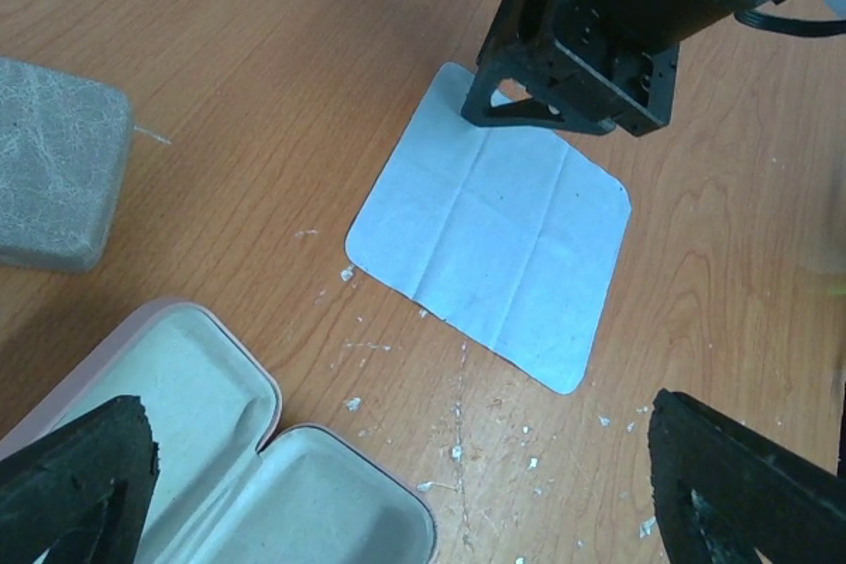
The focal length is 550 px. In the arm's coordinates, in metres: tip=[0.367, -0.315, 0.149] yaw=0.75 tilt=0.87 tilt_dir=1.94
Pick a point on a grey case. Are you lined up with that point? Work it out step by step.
Grey case: pixel (35, 137)
Going straight down, the gripper lands at: (264, 431)
Offset right in the image: about -0.087 m
Offset up in the image: about 0.092 m
Image right, in the arm's axes = (cos(yaw), sin(yaw)) = (cos(0.75), sin(0.75)) = (0.732, 0.682)
Image up, in the arm's axes = (-sin(yaw), cos(yaw)) = (-0.682, 0.732)
Move = offset right * image right + offset up * image up = -0.087 * (0.732, 0.682) + 0.092 * (-0.682, 0.732) = (-0.126, 0.008) m
New position = tip + move = (0.367, -0.315) + (-0.126, 0.008) = (0.241, -0.307) m
Length of the move = sqrt((-0.126)^2 + 0.008^2) = 0.126 m
Lined up (within 0.02 m)? 0.126 >= 0.02, so no
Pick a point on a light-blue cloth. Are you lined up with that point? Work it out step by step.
Light-blue cloth: pixel (494, 226)
Going straight down, the gripper lands at: (264, 431)
Offset right in the image: about 0.113 m
Offset up in the image: about 0.100 m
Image right, in the arm's axes = (cos(yaw), sin(yaw)) = (cos(0.75), sin(0.75)) = (0.732, 0.682)
Image up, in the arm's axes = (-sin(yaw), cos(yaw)) = (-0.682, 0.732)
Move = offset right * image right + offset up * image up = 0.113 * (0.732, 0.682) + 0.100 * (-0.682, 0.732) = (0.015, 0.150) m
New position = tip + move = (0.367, -0.315) + (0.015, 0.150) = (0.382, -0.165) m
Length of the move = sqrt(0.015^2 + 0.150^2) = 0.151 m
Lined up (within 0.02 m)? 0.151 >= 0.02, so no
